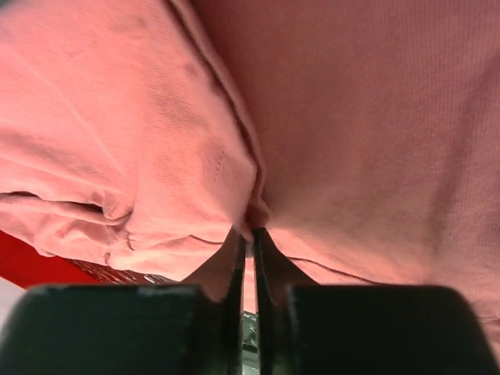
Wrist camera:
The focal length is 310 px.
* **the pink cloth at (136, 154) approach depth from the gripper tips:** 0.023 metres
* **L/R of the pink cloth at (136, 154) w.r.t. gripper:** Left
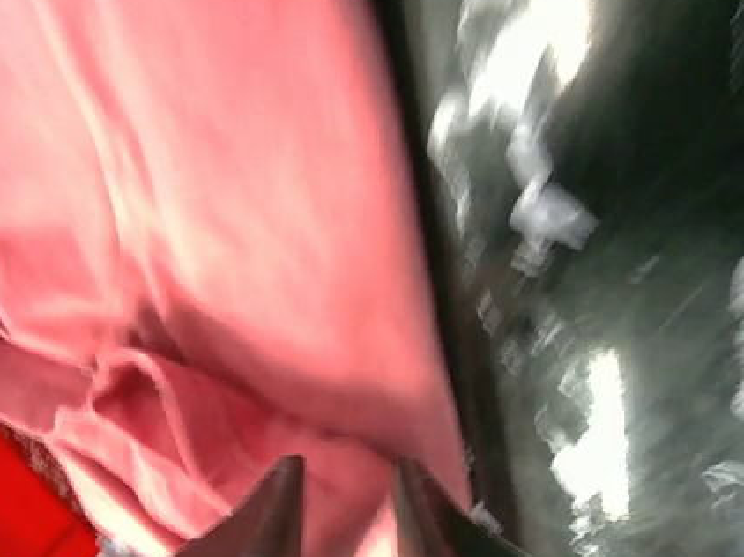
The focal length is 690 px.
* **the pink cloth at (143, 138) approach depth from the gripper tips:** 0.060 metres
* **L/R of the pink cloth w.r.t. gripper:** Left
